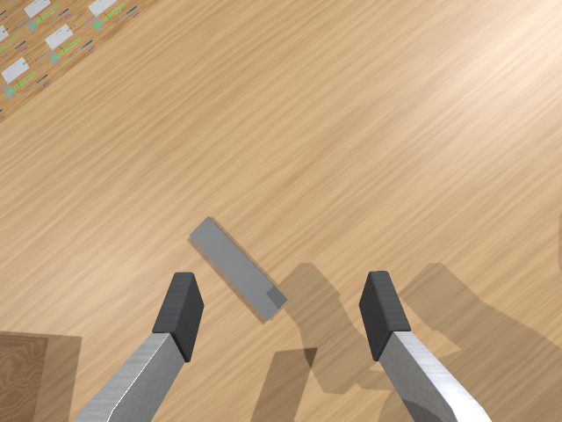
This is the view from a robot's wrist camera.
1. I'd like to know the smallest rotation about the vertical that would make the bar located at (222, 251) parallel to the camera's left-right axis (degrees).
45°
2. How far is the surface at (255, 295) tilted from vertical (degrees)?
90°
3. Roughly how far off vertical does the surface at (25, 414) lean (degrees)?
0°
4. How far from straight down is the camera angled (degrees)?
14°
